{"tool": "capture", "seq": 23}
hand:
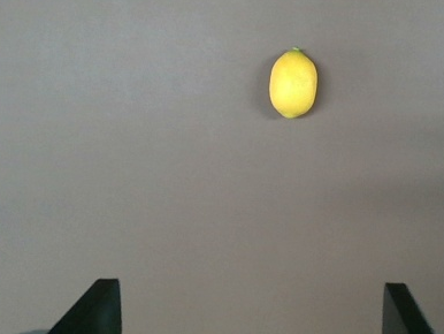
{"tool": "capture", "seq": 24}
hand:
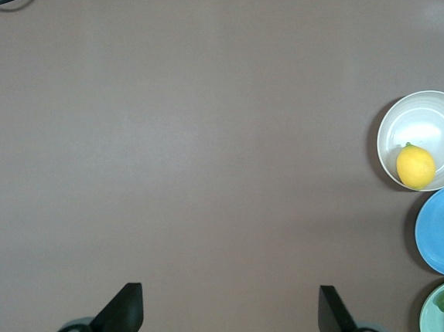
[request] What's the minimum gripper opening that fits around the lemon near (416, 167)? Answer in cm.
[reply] 7.5 centimetres.
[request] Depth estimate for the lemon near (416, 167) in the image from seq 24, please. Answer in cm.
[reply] 55.8 centimetres.
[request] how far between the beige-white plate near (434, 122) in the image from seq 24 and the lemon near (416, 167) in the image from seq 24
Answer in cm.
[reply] 11.8 centimetres.
